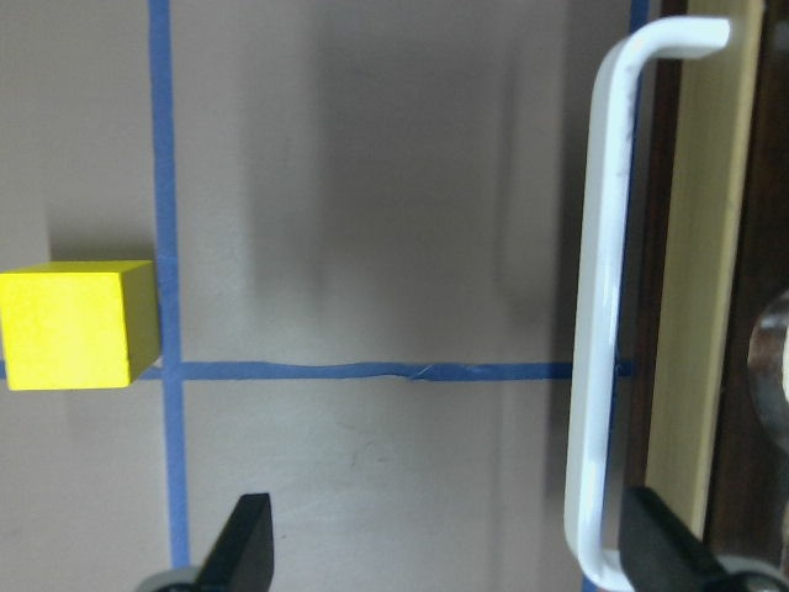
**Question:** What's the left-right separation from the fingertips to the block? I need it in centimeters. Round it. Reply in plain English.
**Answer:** About 15 cm to the left, I think.

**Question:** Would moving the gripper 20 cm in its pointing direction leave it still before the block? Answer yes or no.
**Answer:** No

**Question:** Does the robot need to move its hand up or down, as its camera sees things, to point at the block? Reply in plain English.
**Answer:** Up in the wrist-cam view.

